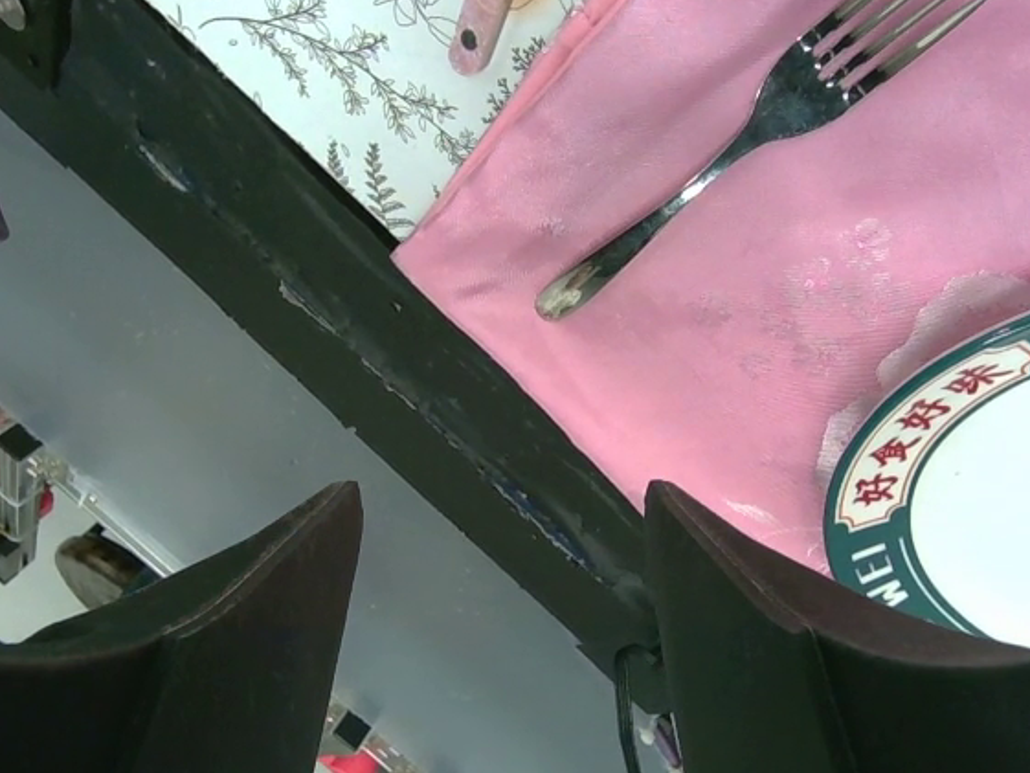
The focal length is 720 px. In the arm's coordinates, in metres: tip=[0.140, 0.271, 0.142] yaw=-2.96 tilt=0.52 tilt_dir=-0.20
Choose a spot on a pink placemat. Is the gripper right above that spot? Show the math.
Pink placemat: pixel (867, 243)
Spot straight below the gripper: (683, 249)
Gap right in the picture ≈ 0.053 m
Gap up in the picture ≈ 0.015 m
Picture right, in the arm's axes = (cos(yaw), sin(yaw)) = (cos(-2.96), sin(-2.96)) = (-0.984, -0.181)
Picture up, in the arm's axes = (-sin(yaw), cos(yaw)) = (0.181, -0.984)
Move = gap right × picture right + gap up × picture up = 0.053 × (-0.984, -0.181) + 0.015 × (0.181, -0.984) = (-0.049, -0.024) m
Target = tip + move = (0.140, 0.271) + (-0.049, -0.024) = (0.091, 0.247) m
Distance to move = √((-0.049)² + (-0.024)²) = 0.055 m
Lined up (within 0.02 m)? 0.055 ≥ 0.02, so no
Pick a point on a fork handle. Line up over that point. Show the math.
Fork handle: pixel (582, 283)
Spot straight below the gripper: (683, 249)
Gap right in the picture ≈ -0.034 m
Gap up in the picture ≈ -0.022 m
Picture right, in the arm's axes = (cos(yaw), sin(yaw)) = (cos(-2.96), sin(-2.96)) = (-0.984, -0.181)
Picture up, in the arm's axes = (-sin(yaw), cos(yaw)) = (0.181, -0.984)
Move = gap right × picture right + gap up × picture up = -0.034 × (-0.984, -0.181) + (-0.022) × (0.181, -0.984) = (0.029, 0.028) m
Target = tip + move = (0.140, 0.271) + (0.029, 0.028) = (0.169, 0.299) m
Distance to move = √(0.029² + 0.028²) = 0.040 m
Lined up before moving (within 0.02 m)? 0.040 ≥ 0.02, so no
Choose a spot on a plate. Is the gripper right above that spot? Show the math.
Plate: pixel (961, 491)
Spot straight below the gripper: (683, 249)
Gap right in the picture ≈ 0.105 m
Gap up in the picture ≈ -0.062 m
Picture right, in the arm's axes = (cos(yaw), sin(yaw)) = (cos(-2.96), sin(-2.96)) = (-0.984, -0.181)
Picture up, in the arm's axes = (-sin(yaw), cos(yaw)) = (0.181, -0.984)
Move = gap right × picture right + gap up × picture up = 0.105 × (-0.984, -0.181) + (-0.062) × (0.181, -0.984) = (-0.115, 0.042) m
Target = tip + move = (0.140, 0.271) + (-0.115, 0.042) = (0.025, 0.313) m
Distance to move = √((-0.115)² + 0.042²) = 0.122 m
Lined up (within 0.02 m)? 0.122 ≥ 0.02, so no
